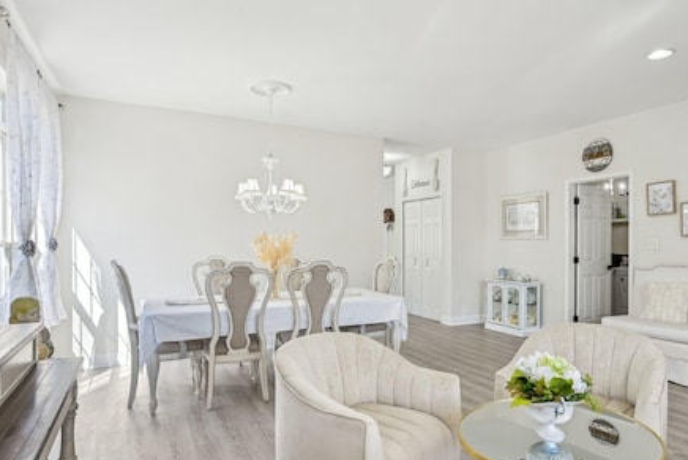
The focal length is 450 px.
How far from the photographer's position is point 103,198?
497 cm

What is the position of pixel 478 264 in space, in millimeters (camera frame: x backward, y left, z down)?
(-7038, -2214, 570)

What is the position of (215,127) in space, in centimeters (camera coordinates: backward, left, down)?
(-547, 148, -119)

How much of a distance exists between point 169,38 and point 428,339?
4.39 metres

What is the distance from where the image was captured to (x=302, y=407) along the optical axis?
180 centimetres

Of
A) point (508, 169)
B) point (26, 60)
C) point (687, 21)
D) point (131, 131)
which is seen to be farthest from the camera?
point (508, 169)

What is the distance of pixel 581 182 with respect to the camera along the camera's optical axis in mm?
5589

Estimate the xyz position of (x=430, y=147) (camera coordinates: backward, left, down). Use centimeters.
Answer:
(-691, -137, -127)

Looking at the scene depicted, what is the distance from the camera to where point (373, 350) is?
2.37m

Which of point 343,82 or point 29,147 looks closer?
point 29,147

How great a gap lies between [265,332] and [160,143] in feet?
8.86

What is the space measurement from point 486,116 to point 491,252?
8.46 feet

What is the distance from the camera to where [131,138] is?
5.10 metres

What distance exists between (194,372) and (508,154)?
5.32 m

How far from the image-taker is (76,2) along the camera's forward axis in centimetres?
306

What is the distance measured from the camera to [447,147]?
689 centimetres

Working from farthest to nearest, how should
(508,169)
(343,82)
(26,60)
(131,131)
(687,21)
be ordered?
(508,169), (131,131), (343,82), (26,60), (687,21)

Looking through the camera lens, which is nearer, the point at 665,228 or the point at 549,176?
the point at 665,228

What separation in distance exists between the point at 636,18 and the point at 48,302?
4.89 metres

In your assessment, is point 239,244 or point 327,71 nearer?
point 327,71

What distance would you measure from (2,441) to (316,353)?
1206 millimetres

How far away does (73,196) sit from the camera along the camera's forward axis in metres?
4.88

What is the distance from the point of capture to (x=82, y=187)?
4906 mm
